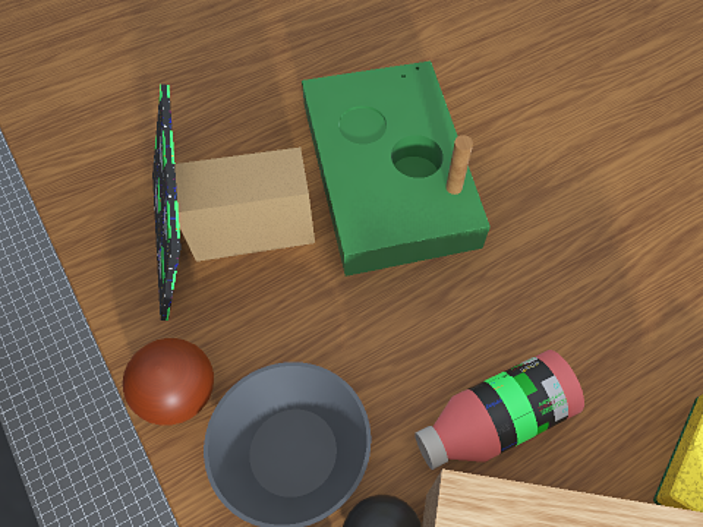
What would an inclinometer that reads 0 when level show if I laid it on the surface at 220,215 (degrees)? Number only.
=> 90
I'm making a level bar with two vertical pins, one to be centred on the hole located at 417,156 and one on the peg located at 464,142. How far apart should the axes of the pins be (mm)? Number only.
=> 47
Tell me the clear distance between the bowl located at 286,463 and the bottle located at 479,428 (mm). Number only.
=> 36
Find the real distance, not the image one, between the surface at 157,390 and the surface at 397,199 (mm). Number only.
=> 254
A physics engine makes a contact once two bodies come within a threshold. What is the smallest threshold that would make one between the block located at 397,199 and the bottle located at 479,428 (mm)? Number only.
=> 119
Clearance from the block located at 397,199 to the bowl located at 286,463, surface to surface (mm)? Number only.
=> 99
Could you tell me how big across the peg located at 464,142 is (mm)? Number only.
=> 15
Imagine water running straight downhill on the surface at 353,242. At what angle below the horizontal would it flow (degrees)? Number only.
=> 0
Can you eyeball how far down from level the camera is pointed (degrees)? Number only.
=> 63
